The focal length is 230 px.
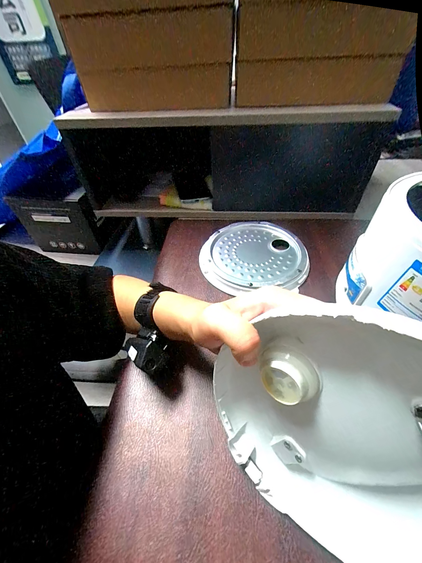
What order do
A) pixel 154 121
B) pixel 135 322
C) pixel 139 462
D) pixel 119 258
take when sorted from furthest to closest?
pixel 119 258 → pixel 154 121 → pixel 135 322 → pixel 139 462

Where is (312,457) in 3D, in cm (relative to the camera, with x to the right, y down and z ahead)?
(9.0, 15.6, 20.7)

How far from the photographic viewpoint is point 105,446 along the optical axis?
0.258 meters

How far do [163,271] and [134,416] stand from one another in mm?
246

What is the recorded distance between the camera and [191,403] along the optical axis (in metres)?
0.282

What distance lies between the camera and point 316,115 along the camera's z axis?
0.423 m

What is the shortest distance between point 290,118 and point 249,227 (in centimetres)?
20.7

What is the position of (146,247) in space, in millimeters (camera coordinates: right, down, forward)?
(-180, -96, 648)

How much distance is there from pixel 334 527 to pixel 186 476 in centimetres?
13.3

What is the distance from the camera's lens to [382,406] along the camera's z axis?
145 mm

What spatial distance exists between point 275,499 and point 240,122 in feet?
1.731

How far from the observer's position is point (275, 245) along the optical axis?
456mm

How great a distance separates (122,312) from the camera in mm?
316

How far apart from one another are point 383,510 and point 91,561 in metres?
0.243

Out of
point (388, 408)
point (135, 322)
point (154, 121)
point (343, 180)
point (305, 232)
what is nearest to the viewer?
point (388, 408)

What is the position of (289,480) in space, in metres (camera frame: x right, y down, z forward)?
(0.073, 0.185, 0.217)

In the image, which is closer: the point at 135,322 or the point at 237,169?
the point at 135,322

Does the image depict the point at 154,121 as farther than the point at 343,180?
No

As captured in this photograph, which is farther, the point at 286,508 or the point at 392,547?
the point at 286,508

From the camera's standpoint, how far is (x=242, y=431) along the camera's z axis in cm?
23.6

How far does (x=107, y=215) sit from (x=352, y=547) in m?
0.650

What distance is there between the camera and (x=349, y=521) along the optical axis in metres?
0.188

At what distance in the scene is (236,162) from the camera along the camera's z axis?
0.486 m
